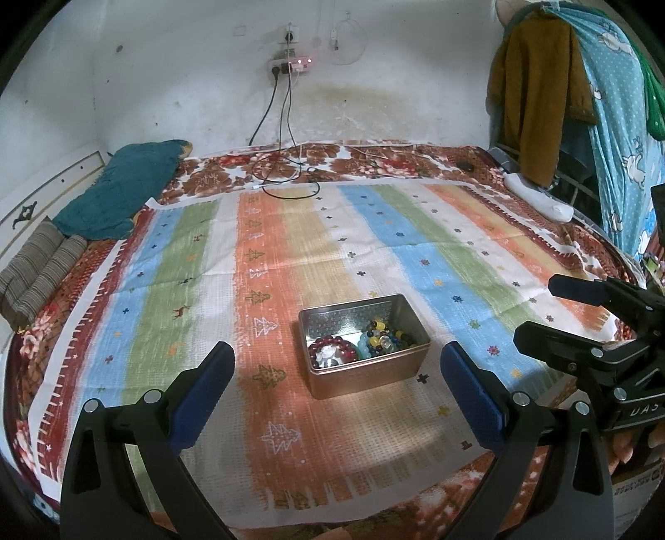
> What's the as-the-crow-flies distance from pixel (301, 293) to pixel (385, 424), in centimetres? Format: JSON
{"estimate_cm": 25.0}
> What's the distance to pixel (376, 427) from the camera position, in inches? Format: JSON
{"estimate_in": 9.7}
